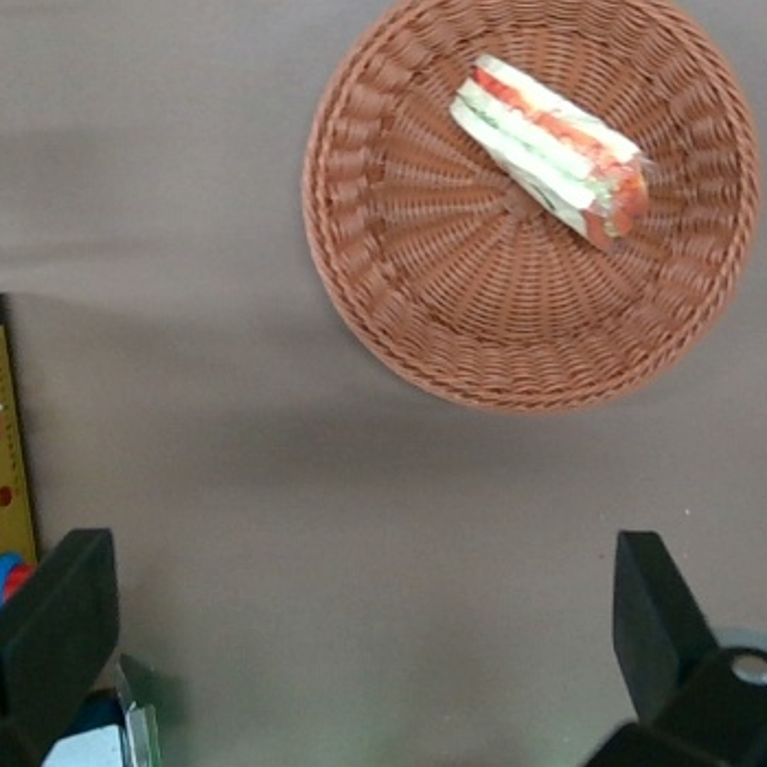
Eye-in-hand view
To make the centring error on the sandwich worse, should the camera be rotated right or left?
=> Left
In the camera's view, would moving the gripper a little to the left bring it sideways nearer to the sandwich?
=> No
